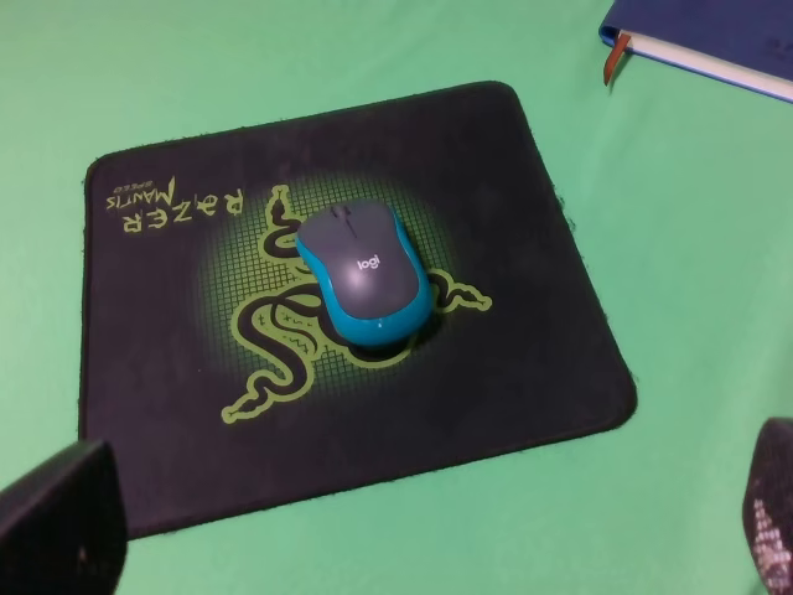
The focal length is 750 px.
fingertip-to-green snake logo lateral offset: Left by 0.065 metres
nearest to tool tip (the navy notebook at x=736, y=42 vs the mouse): The mouse
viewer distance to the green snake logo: 0.391 metres
